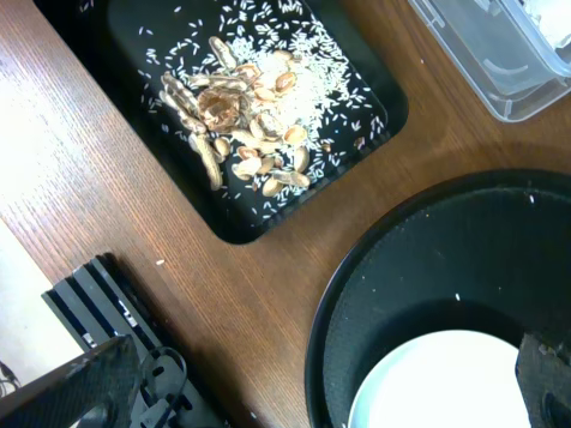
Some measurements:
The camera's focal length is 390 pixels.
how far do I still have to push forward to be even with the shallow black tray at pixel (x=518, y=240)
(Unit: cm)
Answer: 23.9 cm
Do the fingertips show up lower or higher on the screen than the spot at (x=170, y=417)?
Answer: higher
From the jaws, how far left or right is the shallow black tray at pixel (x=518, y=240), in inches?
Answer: 6.7 in right
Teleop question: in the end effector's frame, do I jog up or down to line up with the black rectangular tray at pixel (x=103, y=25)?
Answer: up
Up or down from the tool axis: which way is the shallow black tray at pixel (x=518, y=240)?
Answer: down
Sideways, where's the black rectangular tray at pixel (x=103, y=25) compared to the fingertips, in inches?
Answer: 7.9 in left
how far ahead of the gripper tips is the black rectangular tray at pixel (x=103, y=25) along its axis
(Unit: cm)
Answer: 30.7 cm
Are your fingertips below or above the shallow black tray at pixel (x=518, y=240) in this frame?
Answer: below
